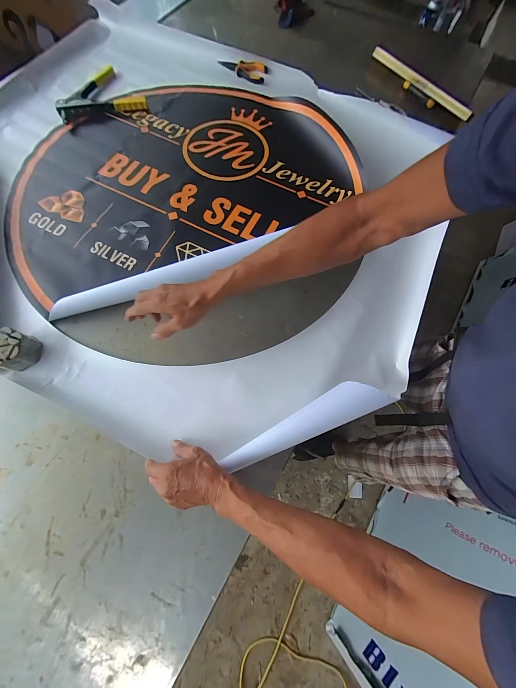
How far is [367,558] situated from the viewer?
0.286 m

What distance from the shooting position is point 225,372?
526 millimetres

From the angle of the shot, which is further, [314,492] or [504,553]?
[314,492]

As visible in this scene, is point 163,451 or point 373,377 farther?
point 373,377

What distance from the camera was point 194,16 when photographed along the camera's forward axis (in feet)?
3.074

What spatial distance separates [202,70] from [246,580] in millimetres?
1810

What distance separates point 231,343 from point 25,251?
0.514 m

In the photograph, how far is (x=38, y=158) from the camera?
2.269 ft

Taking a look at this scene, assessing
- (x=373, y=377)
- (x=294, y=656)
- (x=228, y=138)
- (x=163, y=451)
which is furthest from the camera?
(x=294, y=656)

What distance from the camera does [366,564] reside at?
0.282 m

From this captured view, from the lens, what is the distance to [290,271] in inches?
15.59

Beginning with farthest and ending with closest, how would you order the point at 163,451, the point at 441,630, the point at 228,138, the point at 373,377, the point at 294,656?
the point at 294,656 > the point at 228,138 > the point at 373,377 > the point at 163,451 > the point at 441,630

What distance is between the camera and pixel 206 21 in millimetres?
961

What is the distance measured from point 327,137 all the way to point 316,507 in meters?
1.324

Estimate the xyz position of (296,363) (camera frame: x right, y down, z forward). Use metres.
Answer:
(0.080, 0.041, 0.552)

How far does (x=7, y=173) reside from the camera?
68.1 cm

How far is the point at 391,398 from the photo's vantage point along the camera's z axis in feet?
1.530

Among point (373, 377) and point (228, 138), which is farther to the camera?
point (228, 138)

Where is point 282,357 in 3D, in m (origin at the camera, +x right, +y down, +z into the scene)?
(0.051, 0.028, 0.550)

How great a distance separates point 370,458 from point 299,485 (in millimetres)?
585

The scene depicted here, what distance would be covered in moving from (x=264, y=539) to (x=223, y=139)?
0.924 metres

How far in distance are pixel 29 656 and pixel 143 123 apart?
113.2 cm

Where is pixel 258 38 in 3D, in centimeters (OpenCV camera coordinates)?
(0.1, -114.3, 98.8)
